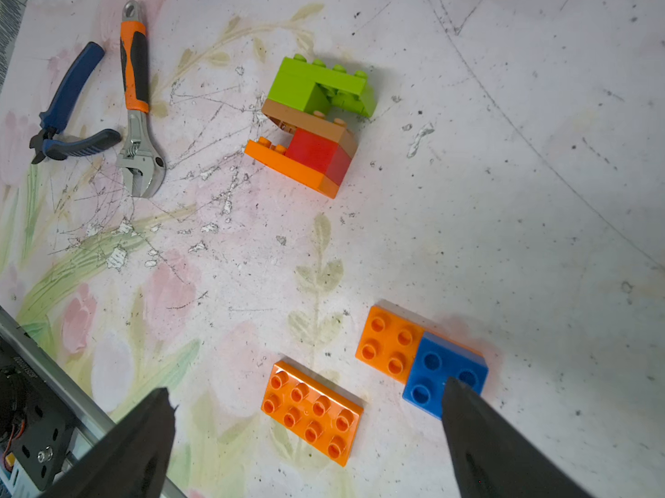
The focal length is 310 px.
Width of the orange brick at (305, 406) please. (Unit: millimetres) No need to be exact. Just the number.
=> 35
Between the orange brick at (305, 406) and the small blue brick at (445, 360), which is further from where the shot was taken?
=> orange brick
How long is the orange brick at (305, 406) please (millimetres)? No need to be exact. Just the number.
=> 63
